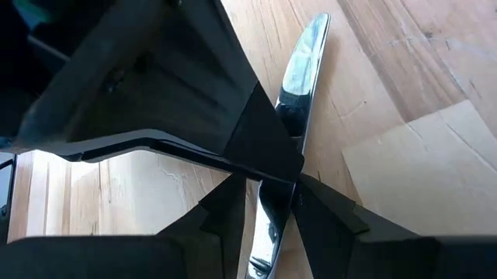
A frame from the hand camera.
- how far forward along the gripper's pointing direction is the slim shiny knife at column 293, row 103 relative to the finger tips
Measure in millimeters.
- 12 mm
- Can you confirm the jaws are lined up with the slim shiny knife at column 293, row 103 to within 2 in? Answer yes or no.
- yes
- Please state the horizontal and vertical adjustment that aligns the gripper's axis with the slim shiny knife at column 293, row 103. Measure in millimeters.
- 9 mm right, 33 mm up
